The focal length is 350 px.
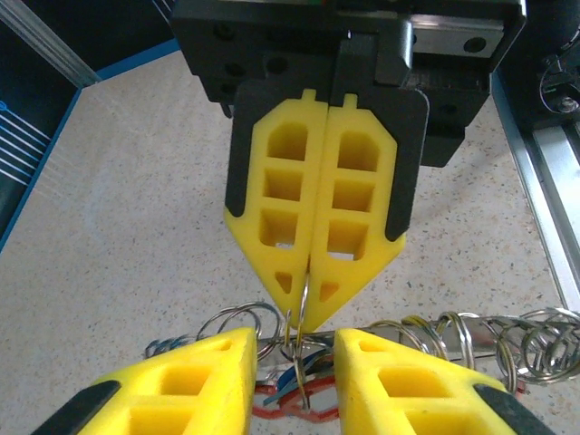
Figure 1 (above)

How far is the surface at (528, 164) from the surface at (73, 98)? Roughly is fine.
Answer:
829 mm
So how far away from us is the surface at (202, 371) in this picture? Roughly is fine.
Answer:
71 mm
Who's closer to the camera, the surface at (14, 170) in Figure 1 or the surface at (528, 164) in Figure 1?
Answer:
the surface at (528, 164) in Figure 1
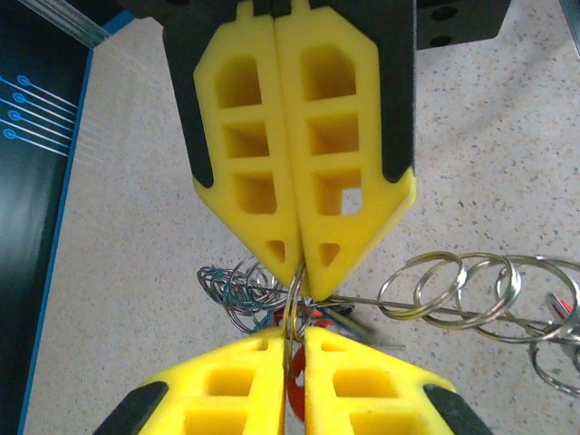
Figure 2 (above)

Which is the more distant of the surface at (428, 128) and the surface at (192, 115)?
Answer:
the surface at (428, 128)
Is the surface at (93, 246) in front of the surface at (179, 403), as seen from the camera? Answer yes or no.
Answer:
no
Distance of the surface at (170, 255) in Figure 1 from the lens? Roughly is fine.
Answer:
401 mm
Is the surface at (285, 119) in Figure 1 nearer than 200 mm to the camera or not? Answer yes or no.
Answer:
yes
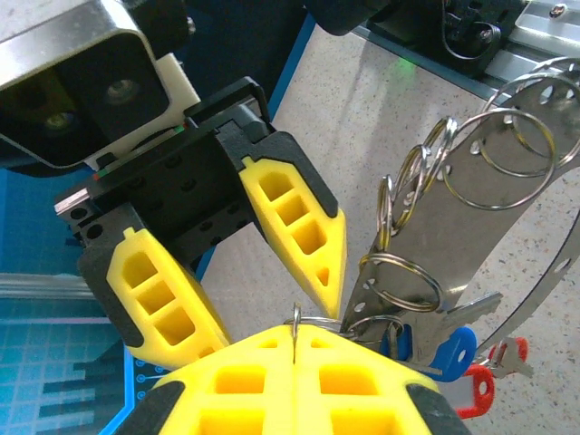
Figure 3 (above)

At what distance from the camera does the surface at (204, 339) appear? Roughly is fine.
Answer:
114 mm
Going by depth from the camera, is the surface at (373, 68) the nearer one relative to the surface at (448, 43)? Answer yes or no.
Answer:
no
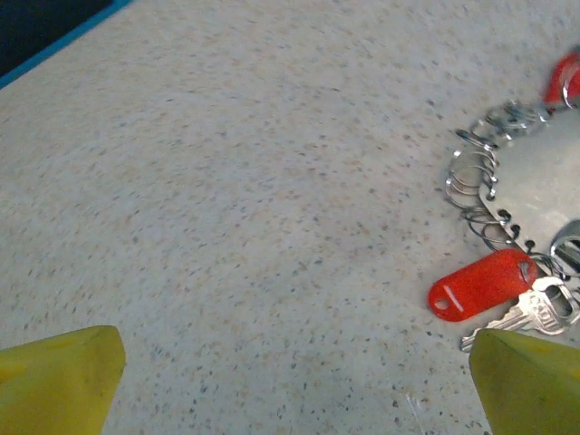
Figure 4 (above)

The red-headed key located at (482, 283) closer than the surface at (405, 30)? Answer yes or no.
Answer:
yes
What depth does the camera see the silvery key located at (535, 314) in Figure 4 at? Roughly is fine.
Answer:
160 mm
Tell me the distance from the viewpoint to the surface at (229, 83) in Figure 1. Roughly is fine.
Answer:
126 mm
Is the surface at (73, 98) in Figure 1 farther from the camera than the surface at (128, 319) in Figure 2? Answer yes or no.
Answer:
yes
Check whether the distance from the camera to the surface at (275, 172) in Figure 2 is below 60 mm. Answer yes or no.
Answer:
no
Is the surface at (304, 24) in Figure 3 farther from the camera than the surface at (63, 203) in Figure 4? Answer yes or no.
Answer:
yes
